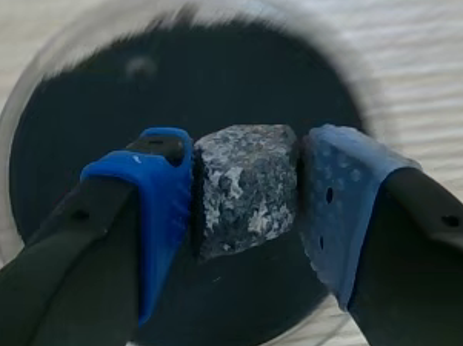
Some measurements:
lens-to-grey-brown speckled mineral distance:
13.9 cm
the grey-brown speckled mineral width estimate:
2.4 cm
